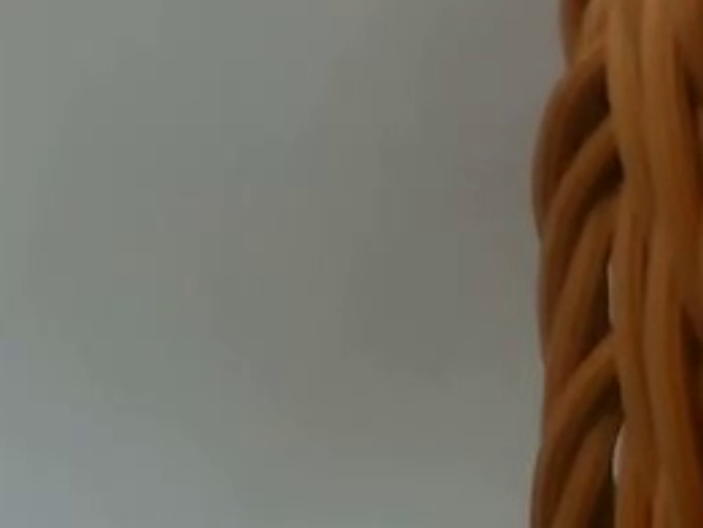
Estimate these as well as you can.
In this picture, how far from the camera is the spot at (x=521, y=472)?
13.9 in.
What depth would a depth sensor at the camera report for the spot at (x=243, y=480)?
12.5 in.
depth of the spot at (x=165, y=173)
12.2 in.
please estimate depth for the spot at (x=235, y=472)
12.5 in.
